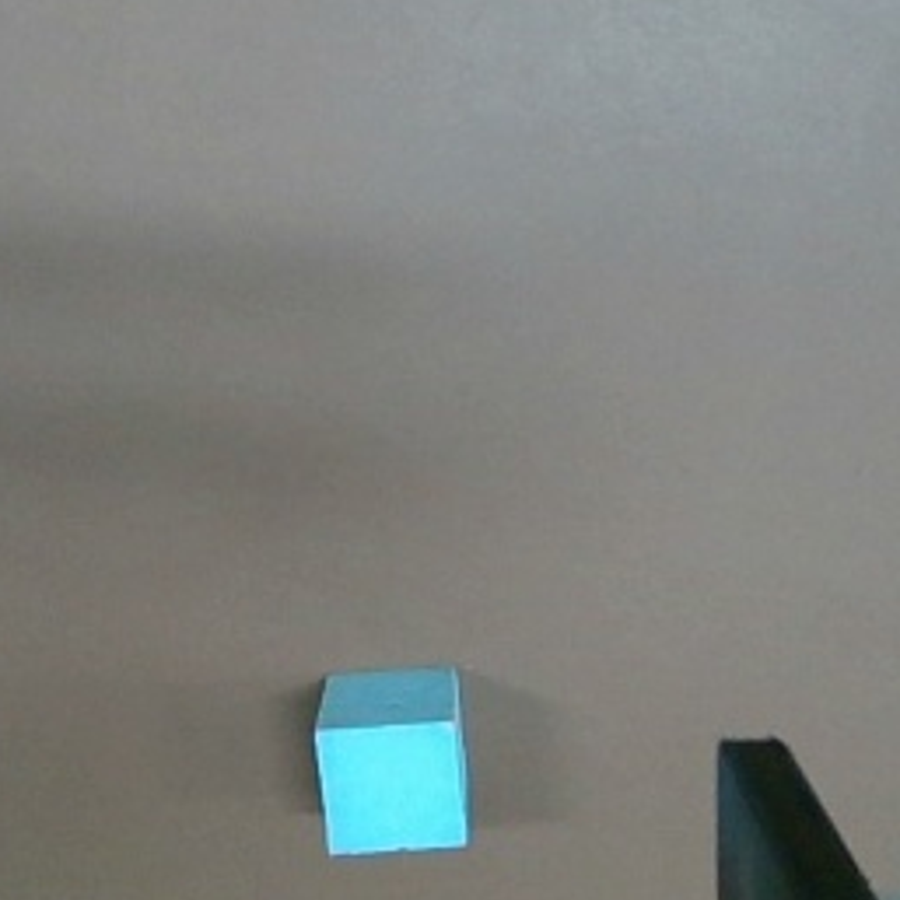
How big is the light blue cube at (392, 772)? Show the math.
True size ≈ 7.5 cm
Endpoints: (387, 674), (397, 849)
Size in pixels = √((397 - 387)² + (849 - 674)²) = 175 px
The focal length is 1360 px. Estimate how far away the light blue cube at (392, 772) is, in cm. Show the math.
Depth = focal length × true size / size in pixels = 1360 × 7.5 / 175 = 58.3 cm
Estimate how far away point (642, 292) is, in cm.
60.9
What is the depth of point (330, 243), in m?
0.611
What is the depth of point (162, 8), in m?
0.601
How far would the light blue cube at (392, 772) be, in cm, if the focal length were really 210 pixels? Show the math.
Depth = focal length × true size / size in pixels = 210 × 7.5 / 175 = 9.0 cm
